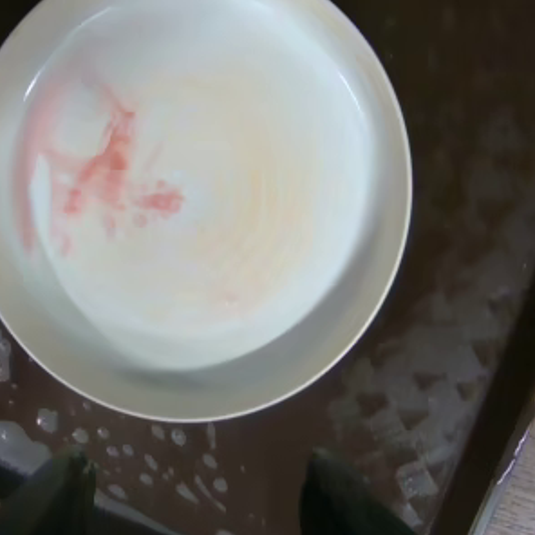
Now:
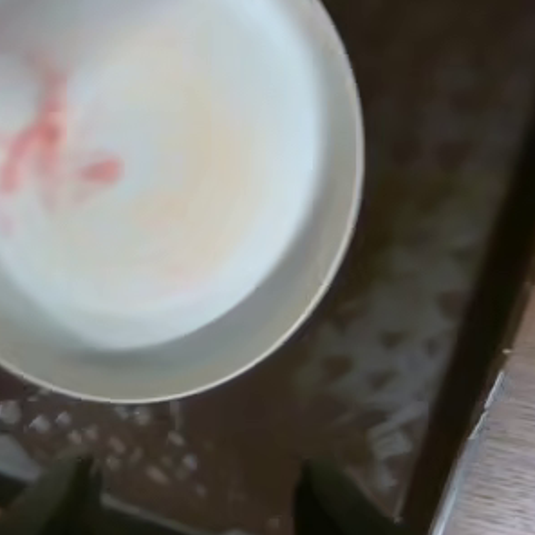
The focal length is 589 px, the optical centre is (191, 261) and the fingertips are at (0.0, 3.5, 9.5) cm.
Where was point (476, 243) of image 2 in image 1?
[514, 295]
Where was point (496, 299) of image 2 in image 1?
[530, 350]
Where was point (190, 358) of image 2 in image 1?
[229, 385]
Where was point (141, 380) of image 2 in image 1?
[180, 401]
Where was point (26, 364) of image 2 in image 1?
[71, 376]
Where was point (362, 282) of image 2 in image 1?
[401, 323]
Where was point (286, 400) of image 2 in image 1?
[320, 431]
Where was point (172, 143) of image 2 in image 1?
[231, 182]
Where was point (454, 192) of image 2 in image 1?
[495, 246]
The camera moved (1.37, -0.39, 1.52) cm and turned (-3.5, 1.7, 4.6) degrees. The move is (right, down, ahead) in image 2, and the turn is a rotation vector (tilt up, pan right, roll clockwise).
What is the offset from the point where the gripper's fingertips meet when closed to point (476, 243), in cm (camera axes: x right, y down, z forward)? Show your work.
In image 1: (514, 295)
Lens distortion: small, but the parallax is too slight for a reliable depth
Estimated depth ≈ 21.3 cm
Right of the camera = (x - centre x) · depth / focal length = (476 - 191) · 21.3 / 589 = 10.3 cm
Down from the camera = (y - centre y) · depth / focal length = (243 - 261) · 21.3 / 589 = -0.7 cm
From the fingertips = (right, down, depth) - fingertips = (10.3, -0.7, 21.3) - (0.0, 3.5, 9.5) = (10.3, -4.2, 11.8) cm
Between the fingers? no
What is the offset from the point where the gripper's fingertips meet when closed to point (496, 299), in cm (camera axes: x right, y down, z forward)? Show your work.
In image 1: (530, 350)
Lens distortion: small, but the parallax is too slight for a reliable depth
Estimated depth ≈ 21.5 cm
Right of the camera = (x - centre x) · depth / focal length = (496 - 191) · 21.5 / 589 = 11.1 cm
Down from the camera = (y - centre y) · depth / focal length = (299 - 261) · 21.5 / 589 = 1.4 cm
From the fingertips = (right, down, depth) - fingertips = (11.1, 1.4, 21.5) - (0.0, 3.5, 9.5) = (11.1, -2.1, 12.0) cm
Between the fingers? no
